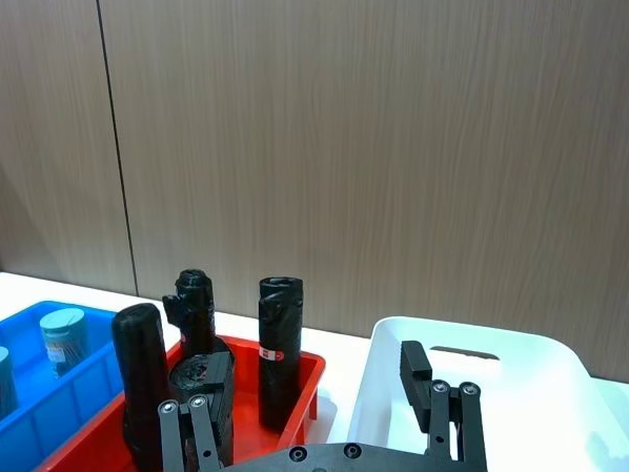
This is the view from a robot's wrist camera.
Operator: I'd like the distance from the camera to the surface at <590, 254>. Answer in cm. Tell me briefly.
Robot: The surface at <590, 254> lies at roughly 50.1cm from the camera.
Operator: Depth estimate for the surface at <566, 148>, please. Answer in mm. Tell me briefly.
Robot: The distance between the lens and the surface at <566, 148> is 468mm.
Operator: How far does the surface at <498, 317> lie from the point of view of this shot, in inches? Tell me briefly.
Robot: Seen from the camera, the surface at <498, 317> lies at a depth of 22.4in.
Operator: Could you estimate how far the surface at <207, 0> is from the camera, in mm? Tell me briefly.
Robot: From the viewpoint of this photo, the surface at <207, 0> is 541mm away.
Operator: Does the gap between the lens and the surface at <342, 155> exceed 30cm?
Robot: yep
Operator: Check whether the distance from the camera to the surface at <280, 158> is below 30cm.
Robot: nope
